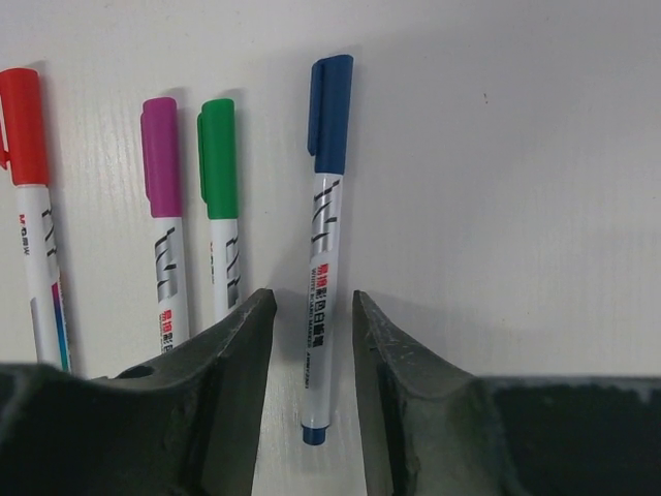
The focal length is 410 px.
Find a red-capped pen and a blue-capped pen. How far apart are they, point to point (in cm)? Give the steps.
Red-capped pen: pixel (36, 221), depth ≈ 15.1 cm
Blue-capped pen: pixel (323, 249), depth ≈ 14.9 cm
Gap across the image ≈ 10.9 cm
Depth gap = 15.1 - 14.9 = 0.2 cm
Total distance = √(gap across the image² + depth gap²) = √(10.9² + 0.2²) = 10.9 cm
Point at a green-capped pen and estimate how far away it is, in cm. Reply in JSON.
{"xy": [223, 208], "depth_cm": 14.6}
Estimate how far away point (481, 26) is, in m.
0.146
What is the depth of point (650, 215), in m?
0.148
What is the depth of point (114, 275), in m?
0.159
